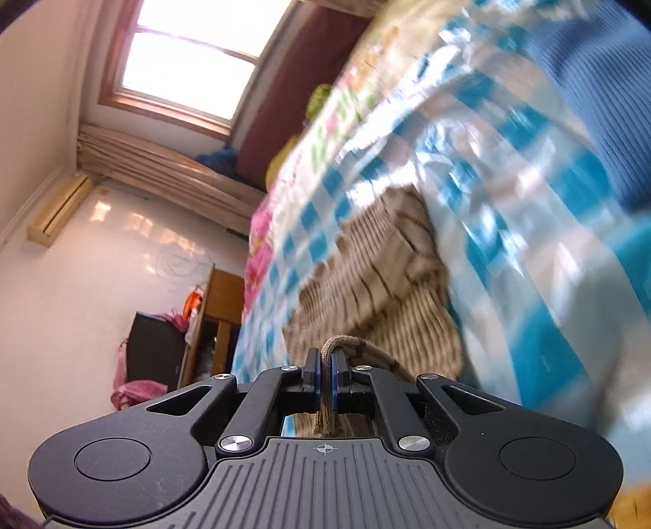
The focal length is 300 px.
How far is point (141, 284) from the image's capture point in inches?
77.68

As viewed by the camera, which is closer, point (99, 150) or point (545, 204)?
point (545, 204)

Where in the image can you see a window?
[191,53]

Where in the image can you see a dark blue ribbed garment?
(590, 102)

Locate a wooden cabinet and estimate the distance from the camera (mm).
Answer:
[220,321], 1639 mm

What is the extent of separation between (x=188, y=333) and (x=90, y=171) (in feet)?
6.714

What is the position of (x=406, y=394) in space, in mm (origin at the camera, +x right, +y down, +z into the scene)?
(22, 32, 80)

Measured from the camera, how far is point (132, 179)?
88.40 inches

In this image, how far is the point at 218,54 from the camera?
181.3cm

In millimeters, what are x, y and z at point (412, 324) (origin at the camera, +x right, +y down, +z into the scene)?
(89, 44, 304)

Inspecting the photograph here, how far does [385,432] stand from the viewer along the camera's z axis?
0.064 meters

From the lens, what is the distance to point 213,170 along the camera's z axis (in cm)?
233.8

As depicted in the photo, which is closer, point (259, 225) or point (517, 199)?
point (517, 199)

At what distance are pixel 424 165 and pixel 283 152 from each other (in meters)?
1.934

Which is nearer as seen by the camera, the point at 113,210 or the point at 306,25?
the point at 306,25

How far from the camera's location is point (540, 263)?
0.535 feet

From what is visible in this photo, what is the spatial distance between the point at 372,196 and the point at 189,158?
238.1 cm

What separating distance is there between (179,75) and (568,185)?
282.1 cm

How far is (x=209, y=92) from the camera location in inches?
81.71

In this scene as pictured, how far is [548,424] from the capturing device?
0.054 meters

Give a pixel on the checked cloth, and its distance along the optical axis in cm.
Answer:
(529, 252), 17.9 cm
